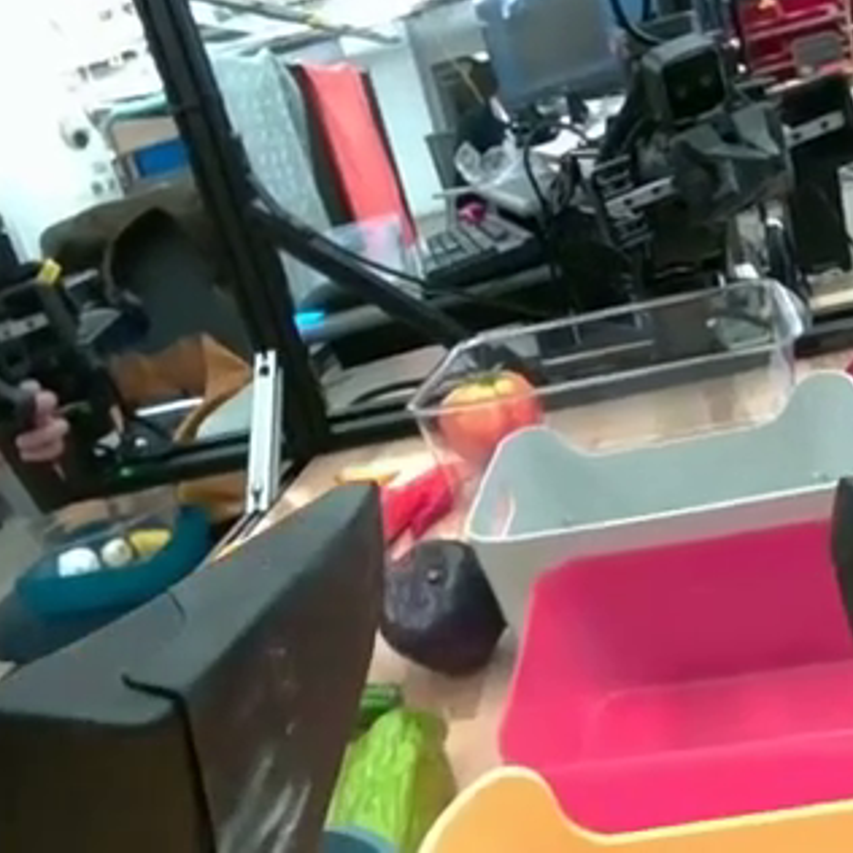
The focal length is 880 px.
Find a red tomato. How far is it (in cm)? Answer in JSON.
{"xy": [492, 406], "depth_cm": 51.2}
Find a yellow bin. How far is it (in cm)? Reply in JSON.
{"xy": [522, 811], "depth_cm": 23.0}
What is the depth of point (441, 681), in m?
0.41
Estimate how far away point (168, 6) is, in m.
0.67
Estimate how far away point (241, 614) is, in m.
0.07
